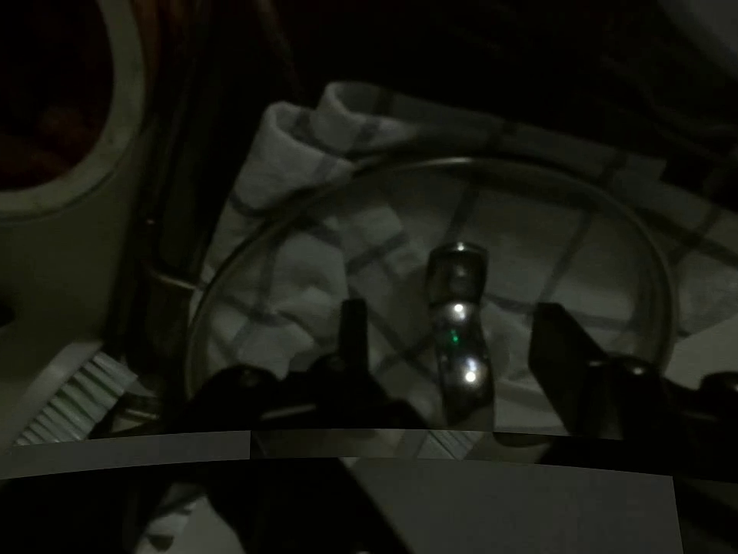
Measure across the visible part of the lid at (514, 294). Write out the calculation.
Physical span ≈ 14.7 cm
Opposite edges: (218, 272), (674, 307)
Apparent span = √((674 - 218)² + (307 - 272)²) = 457 px
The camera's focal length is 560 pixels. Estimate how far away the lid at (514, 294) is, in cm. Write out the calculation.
Distance = focal length · physical span / apparent span = 560 · 14.7 / 457 = 18.0 cm
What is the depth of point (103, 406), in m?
0.21
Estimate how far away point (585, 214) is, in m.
0.17
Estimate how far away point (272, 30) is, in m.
0.15
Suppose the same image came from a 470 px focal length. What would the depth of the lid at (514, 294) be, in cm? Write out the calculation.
Distance = focal length · physical span / apparent span = 470 · 14.7 / 457 = 15.1 cm
